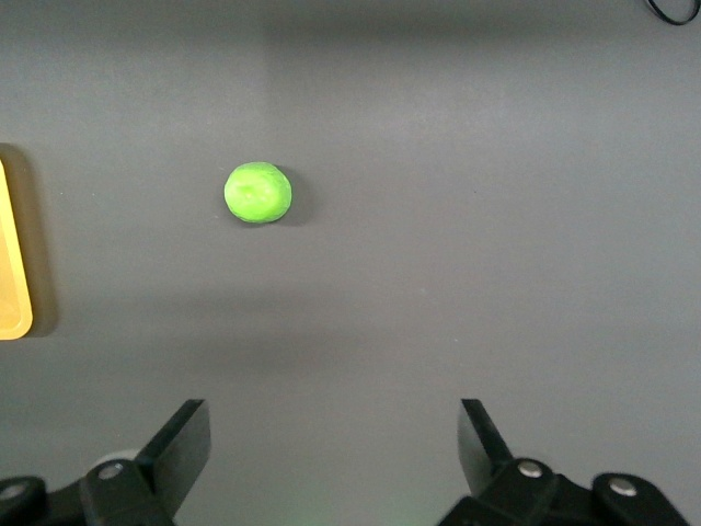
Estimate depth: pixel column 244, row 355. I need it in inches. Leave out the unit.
23.7

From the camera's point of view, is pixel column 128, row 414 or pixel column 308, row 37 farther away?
pixel column 128, row 414

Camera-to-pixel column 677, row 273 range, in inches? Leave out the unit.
22.3

